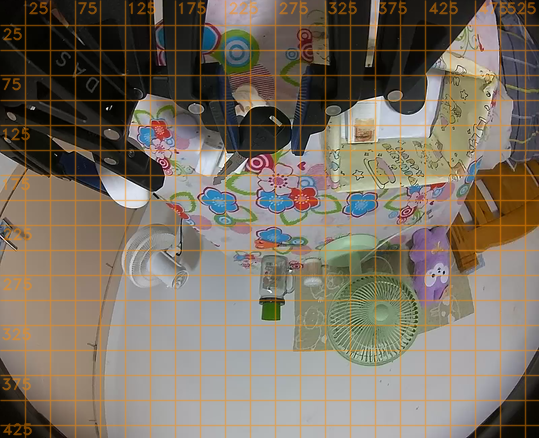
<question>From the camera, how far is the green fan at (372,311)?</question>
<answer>About 329 mm</answer>
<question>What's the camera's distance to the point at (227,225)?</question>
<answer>About 481 mm</answer>
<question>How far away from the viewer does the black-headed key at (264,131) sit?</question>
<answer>About 116 mm</answer>
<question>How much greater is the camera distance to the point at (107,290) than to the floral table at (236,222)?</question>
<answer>About 390 mm</answer>
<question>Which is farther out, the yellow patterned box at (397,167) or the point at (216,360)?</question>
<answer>The point at (216,360)</answer>
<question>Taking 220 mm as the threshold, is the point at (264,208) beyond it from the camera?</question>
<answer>Yes</answer>
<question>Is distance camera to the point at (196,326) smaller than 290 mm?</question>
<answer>No</answer>
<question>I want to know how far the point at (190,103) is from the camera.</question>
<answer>About 70 mm</answer>
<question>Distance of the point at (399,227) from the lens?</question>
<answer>About 463 mm</answer>
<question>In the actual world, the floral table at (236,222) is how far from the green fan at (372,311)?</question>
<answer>About 353 mm</answer>
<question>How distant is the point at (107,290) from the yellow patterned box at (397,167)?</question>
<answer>About 1375 mm</answer>
